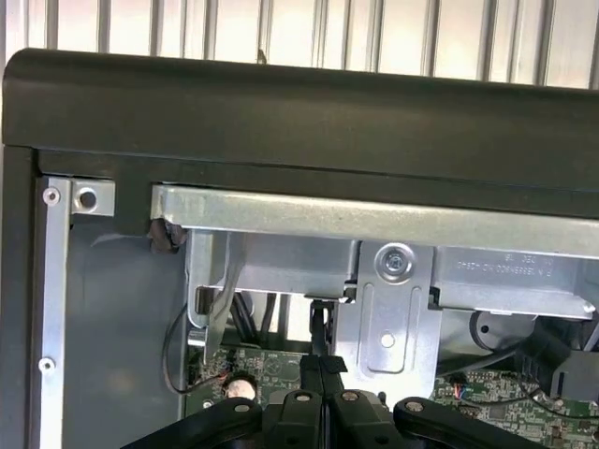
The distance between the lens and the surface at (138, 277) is 7.2 in.
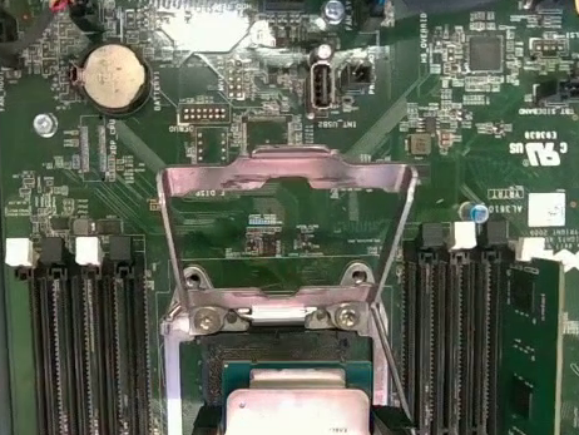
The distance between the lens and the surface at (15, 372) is 6.3 in.
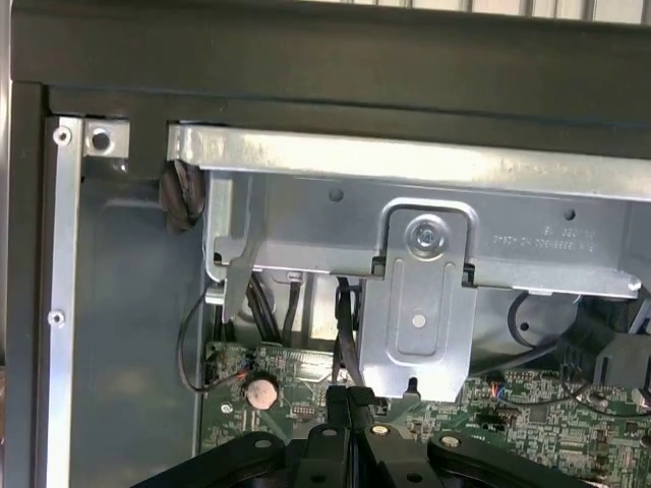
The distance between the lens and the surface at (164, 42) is 4.1 in.
